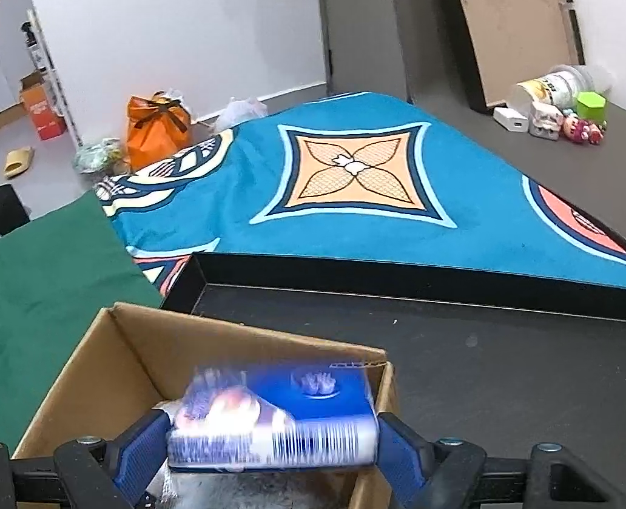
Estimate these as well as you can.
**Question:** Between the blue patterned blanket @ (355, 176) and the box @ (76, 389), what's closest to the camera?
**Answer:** the box

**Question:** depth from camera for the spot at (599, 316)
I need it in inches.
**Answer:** roughly 11.1 inches

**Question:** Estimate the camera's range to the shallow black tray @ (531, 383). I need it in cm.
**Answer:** roughly 25.8 centimetres

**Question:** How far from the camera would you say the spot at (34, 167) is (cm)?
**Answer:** roughly 148.7 centimetres

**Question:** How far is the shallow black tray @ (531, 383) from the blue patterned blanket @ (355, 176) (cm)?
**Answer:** roughly 26.1 centimetres

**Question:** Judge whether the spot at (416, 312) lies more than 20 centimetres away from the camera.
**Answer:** yes

